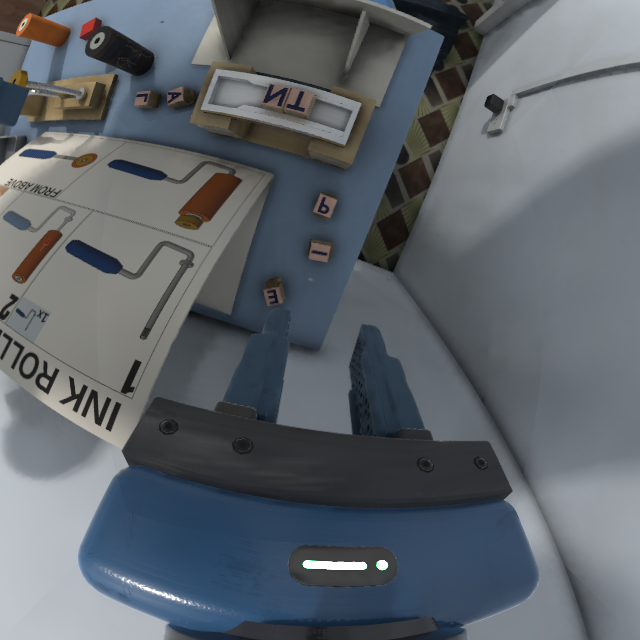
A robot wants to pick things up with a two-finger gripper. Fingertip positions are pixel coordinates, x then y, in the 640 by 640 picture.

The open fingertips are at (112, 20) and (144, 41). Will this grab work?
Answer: No

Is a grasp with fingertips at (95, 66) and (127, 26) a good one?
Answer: Yes

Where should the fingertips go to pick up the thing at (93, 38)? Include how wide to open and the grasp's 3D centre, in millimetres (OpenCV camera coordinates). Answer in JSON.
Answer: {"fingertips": [[98, 69], [129, 27]], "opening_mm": 61, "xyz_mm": [-235, -310, 151]}

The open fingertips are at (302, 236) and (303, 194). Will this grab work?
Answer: No

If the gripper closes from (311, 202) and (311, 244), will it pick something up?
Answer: No

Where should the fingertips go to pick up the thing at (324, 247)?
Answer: [[301, 245], [337, 251]]

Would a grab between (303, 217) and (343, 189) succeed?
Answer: Yes

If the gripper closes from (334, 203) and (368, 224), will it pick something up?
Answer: No

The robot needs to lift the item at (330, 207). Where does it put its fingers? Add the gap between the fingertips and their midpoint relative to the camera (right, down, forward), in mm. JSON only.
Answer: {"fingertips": [[308, 198], [341, 211]], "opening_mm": 41, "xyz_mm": [6, -132, 308]}

